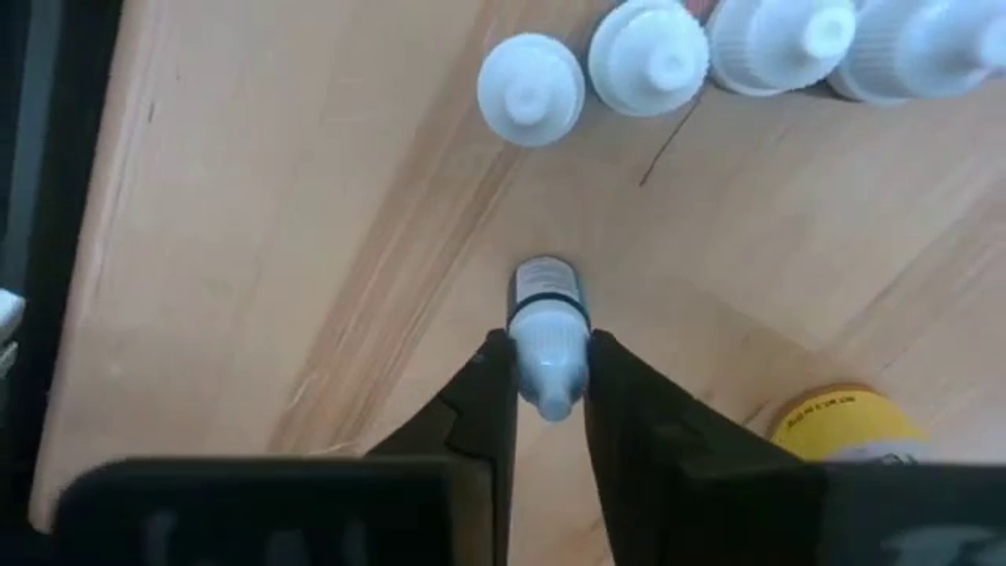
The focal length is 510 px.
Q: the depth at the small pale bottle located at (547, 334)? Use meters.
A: 0.100
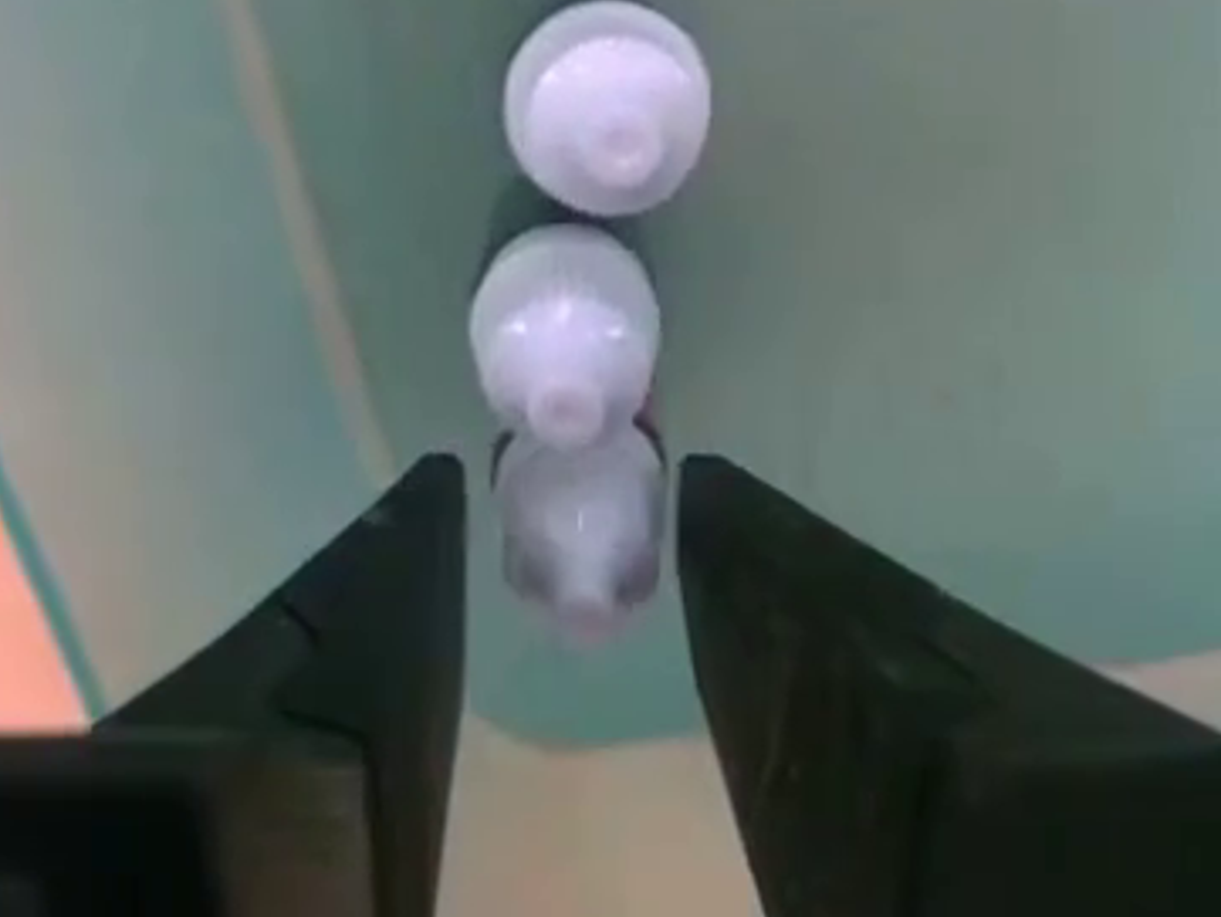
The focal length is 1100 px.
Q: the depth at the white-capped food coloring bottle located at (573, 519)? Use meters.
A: 0.105
